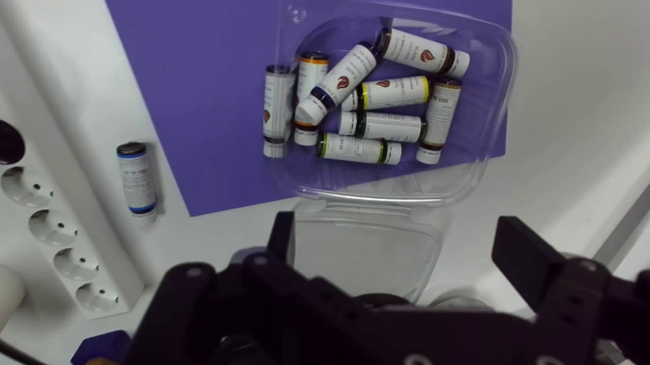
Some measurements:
> Need depth of the purple mat located at column 218, row 167 from the camera.
(a) 357 millimeters
(b) 59 millimeters
(c) 195 millimeters
(d) 107 millimeters
(a) 357 millimeters
> Tell me the distance from the viewpoint to the white table located at column 574, row 127.
(a) 370 millimeters
(b) 671 millimeters
(a) 370 millimeters
> The white table located at column 574, row 127 from the purple mat located at column 218, row 167, distance?
(a) 351 millimeters
(b) 756 millimeters
(a) 351 millimeters
